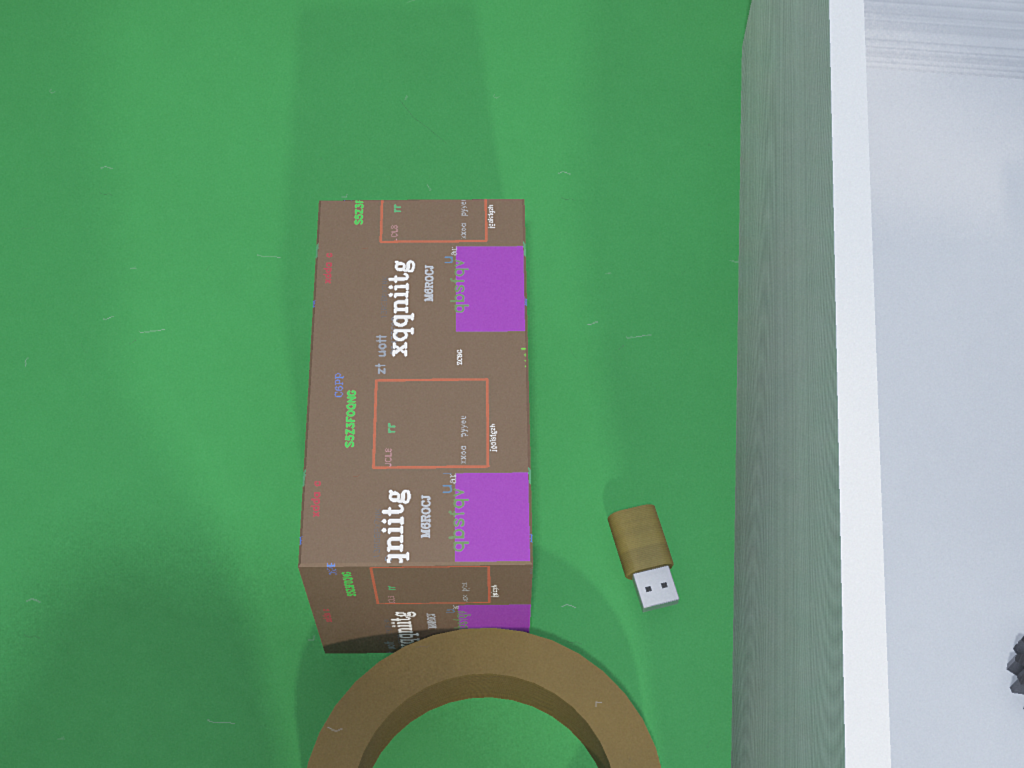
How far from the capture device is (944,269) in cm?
54.6

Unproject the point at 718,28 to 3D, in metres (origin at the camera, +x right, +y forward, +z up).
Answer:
(0.082, 0.604, 0.142)

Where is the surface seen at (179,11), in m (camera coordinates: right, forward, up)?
(-0.133, 0.607, 0.149)

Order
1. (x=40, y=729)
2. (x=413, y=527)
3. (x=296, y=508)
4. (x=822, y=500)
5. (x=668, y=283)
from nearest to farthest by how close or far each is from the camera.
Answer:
(x=822, y=500) < (x=413, y=527) < (x=40, y=729) < (x=296, y=508) < (x=668, y=283)

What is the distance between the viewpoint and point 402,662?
0.453 m

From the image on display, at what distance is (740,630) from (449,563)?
10.5cm

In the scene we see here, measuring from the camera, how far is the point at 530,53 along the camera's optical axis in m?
0.597

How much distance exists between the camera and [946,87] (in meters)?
0.587

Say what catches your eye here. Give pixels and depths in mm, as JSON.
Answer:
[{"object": "USB stick", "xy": [644, 555], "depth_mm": 486}]

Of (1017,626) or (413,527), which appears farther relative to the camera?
(1017,626)

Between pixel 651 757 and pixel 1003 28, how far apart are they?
12.11 inches

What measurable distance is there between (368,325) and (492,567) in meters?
0.085

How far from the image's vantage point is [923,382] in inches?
20.63

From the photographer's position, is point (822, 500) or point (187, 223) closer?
point (822, 500)

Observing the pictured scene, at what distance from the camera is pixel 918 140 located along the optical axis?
0.574 metres

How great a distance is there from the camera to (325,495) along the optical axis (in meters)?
0.423

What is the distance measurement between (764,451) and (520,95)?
0.208 m

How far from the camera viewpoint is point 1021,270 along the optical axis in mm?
546
